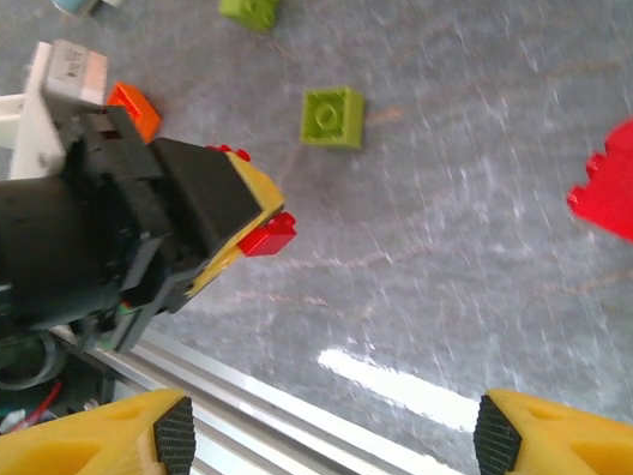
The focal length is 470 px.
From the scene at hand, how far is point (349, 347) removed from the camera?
0.953 feet

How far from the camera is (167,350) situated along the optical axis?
38.6 cm

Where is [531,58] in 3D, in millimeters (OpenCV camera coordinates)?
(110, -92, 234)

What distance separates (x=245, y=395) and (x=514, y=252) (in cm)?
21.1

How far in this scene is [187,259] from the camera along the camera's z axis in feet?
0.609

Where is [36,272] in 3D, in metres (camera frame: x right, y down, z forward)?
(-0.091, 0.012, 0.155)

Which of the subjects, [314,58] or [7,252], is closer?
[7,252]

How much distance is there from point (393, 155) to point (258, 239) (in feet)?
0.321

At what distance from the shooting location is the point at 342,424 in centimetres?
29.2

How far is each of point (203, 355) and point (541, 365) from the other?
0.241m

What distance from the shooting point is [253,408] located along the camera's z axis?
333 mm

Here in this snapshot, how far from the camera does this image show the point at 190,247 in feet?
0.628

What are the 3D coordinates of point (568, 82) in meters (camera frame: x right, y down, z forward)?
(0.124, -0.076, 0.224)

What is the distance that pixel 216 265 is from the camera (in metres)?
0.224

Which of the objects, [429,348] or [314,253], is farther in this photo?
[314,253]

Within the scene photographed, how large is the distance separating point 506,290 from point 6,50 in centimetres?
61.6

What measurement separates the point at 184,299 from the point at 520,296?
0.545 ft

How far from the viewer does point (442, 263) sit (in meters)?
0.258

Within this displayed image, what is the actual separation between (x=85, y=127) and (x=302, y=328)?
18.8 cm

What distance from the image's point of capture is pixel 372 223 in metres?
0.283

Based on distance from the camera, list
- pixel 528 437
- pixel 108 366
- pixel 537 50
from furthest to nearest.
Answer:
pixel 108 366
pixel 537 50
pixel 528 437

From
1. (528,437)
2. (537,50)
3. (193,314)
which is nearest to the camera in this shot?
(528,437)
